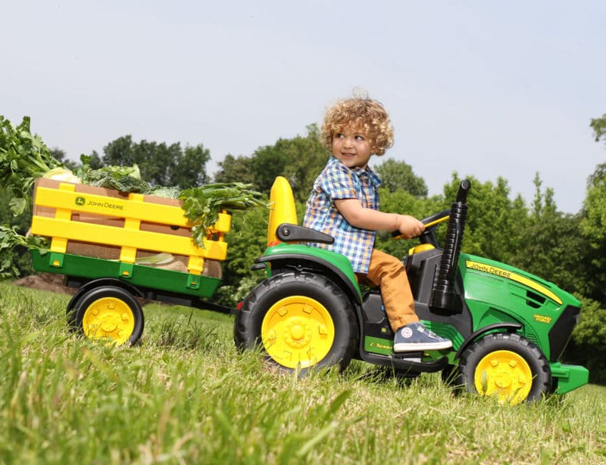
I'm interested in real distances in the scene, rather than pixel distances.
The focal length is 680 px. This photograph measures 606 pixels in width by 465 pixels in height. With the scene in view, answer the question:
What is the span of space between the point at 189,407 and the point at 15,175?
3.98 m

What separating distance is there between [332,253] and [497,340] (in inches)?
52.7

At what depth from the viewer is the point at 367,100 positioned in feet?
17.6

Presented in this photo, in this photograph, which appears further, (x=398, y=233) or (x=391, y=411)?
(x=398, y=233)

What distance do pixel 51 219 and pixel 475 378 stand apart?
3.35m

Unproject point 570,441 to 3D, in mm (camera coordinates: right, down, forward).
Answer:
(1560, 1222, 3971)

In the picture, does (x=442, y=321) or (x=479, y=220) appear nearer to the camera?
(x=442, y=321)

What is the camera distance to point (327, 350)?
4.61m

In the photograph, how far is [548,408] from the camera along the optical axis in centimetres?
469

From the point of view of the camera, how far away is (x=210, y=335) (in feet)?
21.4

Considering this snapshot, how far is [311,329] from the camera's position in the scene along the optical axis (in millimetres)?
4648

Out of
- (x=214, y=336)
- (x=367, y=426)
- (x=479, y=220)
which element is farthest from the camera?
(x=479, y=220)

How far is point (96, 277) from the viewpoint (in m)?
5.21

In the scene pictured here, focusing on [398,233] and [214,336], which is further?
[214,336]

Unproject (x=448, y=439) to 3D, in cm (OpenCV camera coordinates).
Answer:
(68, 97, 317)

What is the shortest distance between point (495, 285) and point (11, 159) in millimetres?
4017

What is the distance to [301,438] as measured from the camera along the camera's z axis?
2.09 m

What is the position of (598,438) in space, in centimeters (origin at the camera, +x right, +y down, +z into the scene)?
(182, 127, 420)

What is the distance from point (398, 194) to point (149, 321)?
41816 millimetres

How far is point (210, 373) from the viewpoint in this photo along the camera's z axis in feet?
12.5

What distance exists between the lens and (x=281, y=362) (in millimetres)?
4605

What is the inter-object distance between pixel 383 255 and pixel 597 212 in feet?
92.2

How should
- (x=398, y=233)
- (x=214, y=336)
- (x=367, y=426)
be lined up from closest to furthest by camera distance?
(x=367, y=426) < (x=398, y=233) < (x=214, y=336)
